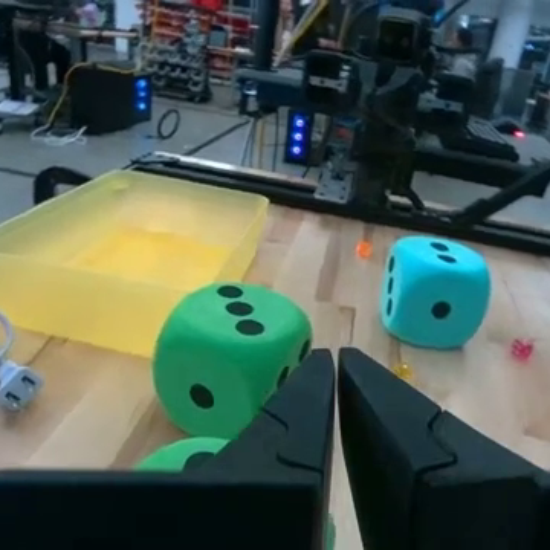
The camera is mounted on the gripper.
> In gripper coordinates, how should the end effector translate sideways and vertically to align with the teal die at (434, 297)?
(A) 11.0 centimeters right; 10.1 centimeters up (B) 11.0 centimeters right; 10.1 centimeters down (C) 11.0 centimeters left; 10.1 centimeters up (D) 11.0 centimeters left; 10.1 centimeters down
(B) 11.0 centimeters right; 10.1 centimeters down
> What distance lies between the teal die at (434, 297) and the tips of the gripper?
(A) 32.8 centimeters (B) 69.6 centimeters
(A) 32.8 centimeters
